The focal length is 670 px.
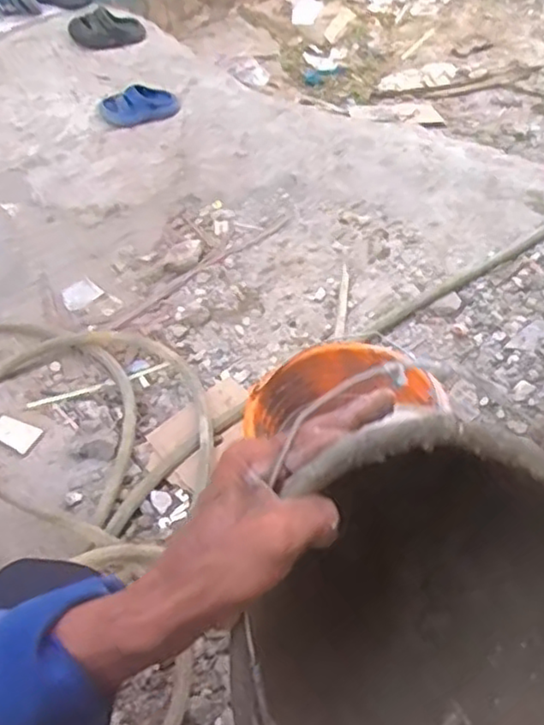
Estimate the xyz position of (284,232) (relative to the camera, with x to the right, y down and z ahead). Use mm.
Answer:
(27, -260, 1338)

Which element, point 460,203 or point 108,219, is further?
point 108,219

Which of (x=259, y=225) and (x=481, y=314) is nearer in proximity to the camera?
(x=481, y=314)

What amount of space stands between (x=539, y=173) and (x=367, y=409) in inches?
46.03

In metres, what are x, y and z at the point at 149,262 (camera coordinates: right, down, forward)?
(-0.244, -0.201, 1.359)

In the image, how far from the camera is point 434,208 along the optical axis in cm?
132.5

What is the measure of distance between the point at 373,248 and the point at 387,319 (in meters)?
0.184

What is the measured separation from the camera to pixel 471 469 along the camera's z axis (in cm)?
59.1

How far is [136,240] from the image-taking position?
141.4 centimetres

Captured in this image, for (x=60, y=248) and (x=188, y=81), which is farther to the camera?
(x=188, y=81)

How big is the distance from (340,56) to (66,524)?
1649mm

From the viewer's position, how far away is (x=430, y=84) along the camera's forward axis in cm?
185.1

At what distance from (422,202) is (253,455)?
1071 mm

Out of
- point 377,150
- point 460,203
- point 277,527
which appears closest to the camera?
point 277,527

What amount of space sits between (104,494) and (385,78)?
4.756ft

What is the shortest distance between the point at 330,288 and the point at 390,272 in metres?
0.121

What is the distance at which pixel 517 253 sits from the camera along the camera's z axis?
1.205 meters

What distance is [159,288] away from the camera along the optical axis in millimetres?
1298

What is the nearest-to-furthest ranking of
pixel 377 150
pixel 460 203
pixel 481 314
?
pixel 481 314, pixel 460 203, pixel 377 150

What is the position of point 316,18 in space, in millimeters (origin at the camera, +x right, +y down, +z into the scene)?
(143, -1100, 2117)

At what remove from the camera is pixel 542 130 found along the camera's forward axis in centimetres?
160.1

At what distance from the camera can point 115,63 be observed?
1746mm

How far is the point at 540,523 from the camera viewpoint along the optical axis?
584mm
